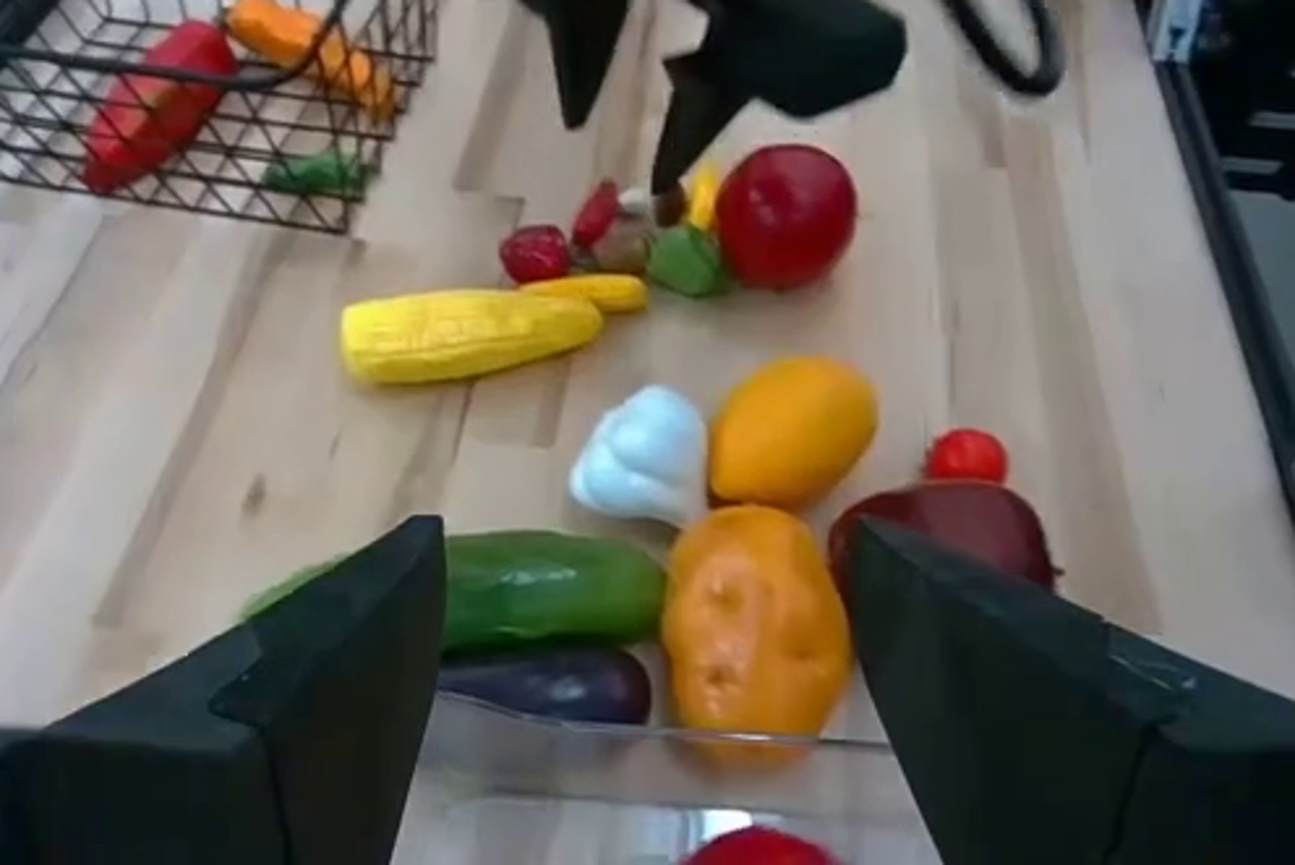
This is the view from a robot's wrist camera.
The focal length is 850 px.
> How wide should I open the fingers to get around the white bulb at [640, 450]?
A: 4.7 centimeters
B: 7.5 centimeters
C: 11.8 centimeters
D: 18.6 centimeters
A
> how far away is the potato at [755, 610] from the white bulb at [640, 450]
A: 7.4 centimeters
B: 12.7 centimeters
A
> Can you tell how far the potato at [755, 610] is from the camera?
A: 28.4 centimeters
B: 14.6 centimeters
A
